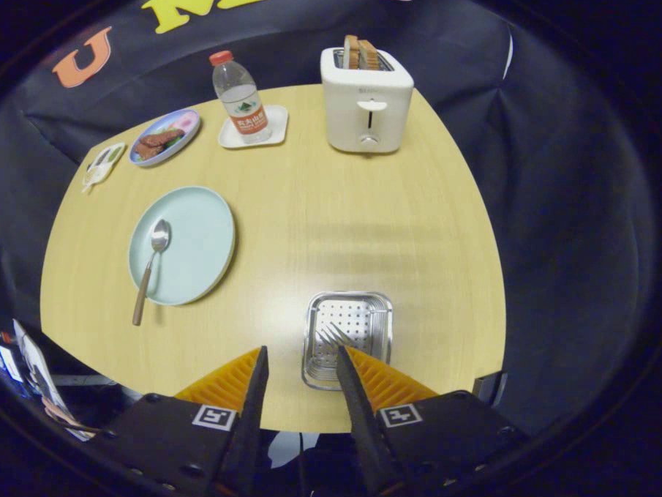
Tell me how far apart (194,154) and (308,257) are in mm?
358

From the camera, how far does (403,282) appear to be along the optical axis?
31.1 cm

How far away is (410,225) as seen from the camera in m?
0.341

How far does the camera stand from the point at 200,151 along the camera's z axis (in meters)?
0.401

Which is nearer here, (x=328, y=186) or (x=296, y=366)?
(x=296, y=366)

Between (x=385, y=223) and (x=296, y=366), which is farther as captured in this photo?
(x=385, y=223)

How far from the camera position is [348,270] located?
1.042ft

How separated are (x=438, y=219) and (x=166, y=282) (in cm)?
44.7

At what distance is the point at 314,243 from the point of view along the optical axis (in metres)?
0.332

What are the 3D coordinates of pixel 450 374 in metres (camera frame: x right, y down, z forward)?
(0.180, 0.204, 0.258)

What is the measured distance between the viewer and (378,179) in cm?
36.6

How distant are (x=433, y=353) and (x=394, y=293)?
0.386ft

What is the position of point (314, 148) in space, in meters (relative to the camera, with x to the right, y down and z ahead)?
(-0.026, -0.205, 0.389)

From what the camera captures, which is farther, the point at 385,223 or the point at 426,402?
the point at 385,223

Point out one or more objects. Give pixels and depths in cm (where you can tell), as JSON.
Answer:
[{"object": "water bottle", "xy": [241, 98]}, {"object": "spoon", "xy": [152, 263], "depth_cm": 31.5}, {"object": "small dish", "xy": [103, 163]}, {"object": "metal cutlery holder", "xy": [366, 314], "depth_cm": 28.8}, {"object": "white toaster", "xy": [366, 105], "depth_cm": 25.4}, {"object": "pale green plate", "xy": [202, 230], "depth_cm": 33.4}]

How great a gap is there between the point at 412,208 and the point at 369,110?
0.179m

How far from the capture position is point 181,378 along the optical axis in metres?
0.251

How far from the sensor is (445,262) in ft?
1.052
